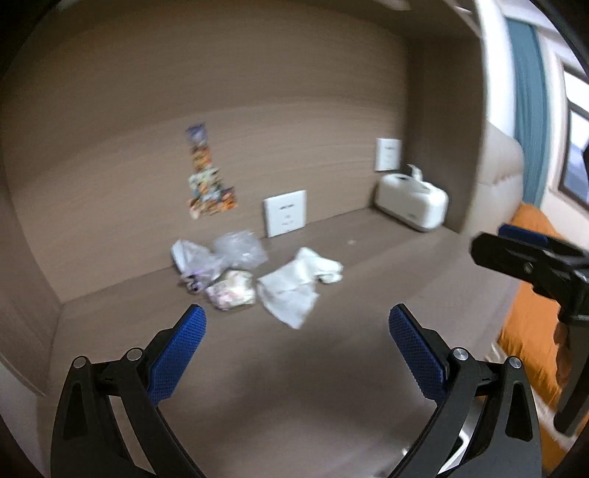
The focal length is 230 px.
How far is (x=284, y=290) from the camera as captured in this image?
1.032ft

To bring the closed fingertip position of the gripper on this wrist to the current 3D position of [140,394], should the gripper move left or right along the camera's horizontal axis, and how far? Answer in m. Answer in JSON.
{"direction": "left", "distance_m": 0.045}

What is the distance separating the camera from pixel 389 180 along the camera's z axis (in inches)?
19.92

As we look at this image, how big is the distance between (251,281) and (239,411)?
0.183m

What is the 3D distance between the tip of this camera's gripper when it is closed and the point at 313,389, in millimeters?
148

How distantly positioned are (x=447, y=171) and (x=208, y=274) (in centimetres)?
56.0

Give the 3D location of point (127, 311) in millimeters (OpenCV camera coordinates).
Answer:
(-281, 109, 296)

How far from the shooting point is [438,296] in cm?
31.0

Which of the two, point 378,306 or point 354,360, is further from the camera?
point 378,306

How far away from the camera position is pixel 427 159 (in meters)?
0.477

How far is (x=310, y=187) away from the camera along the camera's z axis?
460 mm

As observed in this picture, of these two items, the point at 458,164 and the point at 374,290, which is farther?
the point at 458,164

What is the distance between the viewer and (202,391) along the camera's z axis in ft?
0.676

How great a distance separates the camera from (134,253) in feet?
1.124

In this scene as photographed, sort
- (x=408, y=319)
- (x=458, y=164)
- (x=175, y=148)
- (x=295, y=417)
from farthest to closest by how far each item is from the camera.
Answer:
(x=458, y=164)
(x=175, y=148)
(x=295, y=417)
(x=408, y=319)

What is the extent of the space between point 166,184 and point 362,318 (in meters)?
0.365

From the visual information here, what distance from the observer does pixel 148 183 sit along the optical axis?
30.2 cm

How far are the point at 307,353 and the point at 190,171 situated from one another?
32.3 cm

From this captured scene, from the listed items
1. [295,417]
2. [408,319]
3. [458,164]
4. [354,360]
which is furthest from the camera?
[458,164]

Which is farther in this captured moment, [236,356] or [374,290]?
[374,290]

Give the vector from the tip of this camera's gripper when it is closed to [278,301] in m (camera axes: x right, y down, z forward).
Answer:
(-0.021, 0.040, 0.176)

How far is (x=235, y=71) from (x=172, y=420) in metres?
0.485

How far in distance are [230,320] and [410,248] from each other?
0.364m

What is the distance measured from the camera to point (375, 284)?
0.345 m

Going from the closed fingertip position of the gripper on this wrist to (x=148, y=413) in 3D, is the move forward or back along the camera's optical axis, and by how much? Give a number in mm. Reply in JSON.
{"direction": "back", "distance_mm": 92}

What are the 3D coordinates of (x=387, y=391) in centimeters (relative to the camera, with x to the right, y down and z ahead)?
(10.4, 16.1, 20.1)

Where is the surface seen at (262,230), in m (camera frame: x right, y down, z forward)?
(-0.064, -0.034, 0.458)
